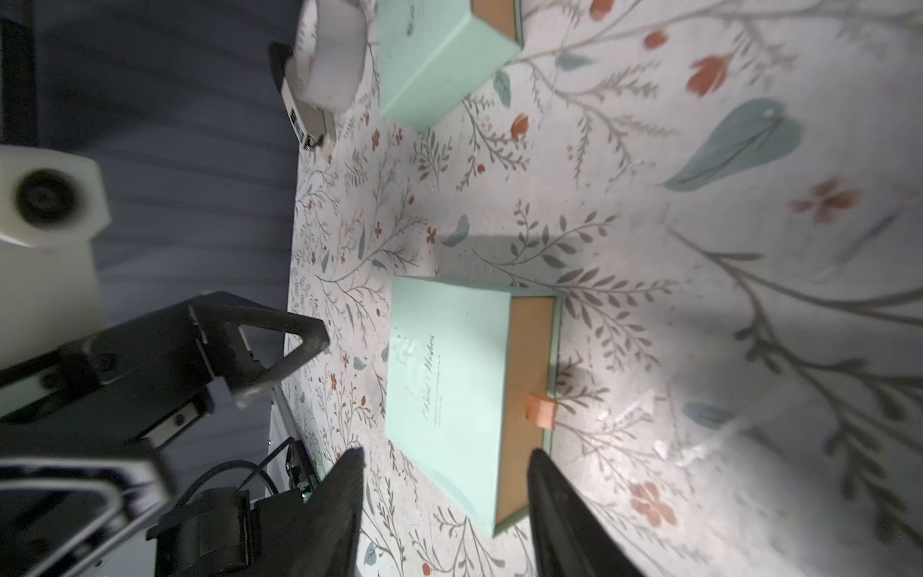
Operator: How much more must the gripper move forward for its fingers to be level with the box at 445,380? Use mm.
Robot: ~53 millimeters
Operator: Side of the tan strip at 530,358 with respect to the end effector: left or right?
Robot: right
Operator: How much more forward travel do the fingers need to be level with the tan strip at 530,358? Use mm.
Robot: ~45 millimeters
